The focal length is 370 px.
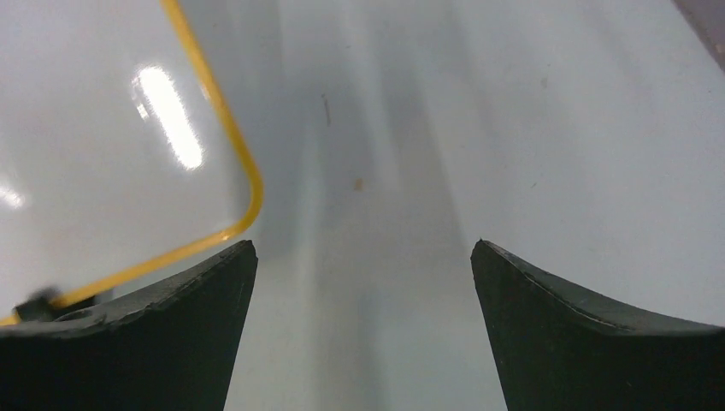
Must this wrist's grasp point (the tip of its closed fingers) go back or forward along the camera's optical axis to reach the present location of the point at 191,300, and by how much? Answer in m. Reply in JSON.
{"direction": "back", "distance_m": 0.056}

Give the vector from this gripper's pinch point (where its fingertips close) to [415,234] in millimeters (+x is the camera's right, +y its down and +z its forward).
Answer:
(27, -3, 47)

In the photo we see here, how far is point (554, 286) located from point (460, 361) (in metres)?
0.092

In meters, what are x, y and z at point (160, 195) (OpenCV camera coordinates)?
(-0.096, -0.005, 0.172)

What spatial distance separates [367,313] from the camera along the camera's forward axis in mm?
182

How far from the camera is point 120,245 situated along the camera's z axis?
0.176m

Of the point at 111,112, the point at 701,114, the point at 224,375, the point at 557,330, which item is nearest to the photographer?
the point at 557,330

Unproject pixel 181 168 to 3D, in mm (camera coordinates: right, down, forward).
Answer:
(-86, -18, 171)

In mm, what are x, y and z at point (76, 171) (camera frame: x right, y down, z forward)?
(-127, -16, 160)

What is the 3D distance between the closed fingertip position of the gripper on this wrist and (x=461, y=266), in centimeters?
6.4

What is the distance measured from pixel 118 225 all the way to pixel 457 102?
0.196 meters

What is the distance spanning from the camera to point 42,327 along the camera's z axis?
0.062 metres

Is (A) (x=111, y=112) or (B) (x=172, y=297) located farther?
(A) (x=111, y=112)

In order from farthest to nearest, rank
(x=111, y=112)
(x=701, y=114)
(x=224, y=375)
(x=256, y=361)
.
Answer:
(x=701, y=114) → (x=256, y=361) → (x=111, y=112) → (x=224, y=375)

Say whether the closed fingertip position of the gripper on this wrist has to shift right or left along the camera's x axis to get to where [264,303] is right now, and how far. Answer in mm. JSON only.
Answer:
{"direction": "left", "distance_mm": 51}

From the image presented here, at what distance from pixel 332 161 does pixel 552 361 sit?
16.0 centimetres

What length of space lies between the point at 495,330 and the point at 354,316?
79mm

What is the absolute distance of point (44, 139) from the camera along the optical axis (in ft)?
0.504

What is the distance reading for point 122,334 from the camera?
0.067m

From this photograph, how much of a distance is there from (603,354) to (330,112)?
7.73 inches

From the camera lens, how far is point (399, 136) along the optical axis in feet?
0.723

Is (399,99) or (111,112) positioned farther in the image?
(399,99)

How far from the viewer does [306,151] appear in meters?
0.221

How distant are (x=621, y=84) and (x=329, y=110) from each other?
179mm

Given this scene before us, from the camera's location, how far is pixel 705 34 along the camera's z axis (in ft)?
0.757

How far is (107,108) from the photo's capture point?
15.7 centimetres

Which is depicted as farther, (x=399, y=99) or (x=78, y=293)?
(x=399, y=99)
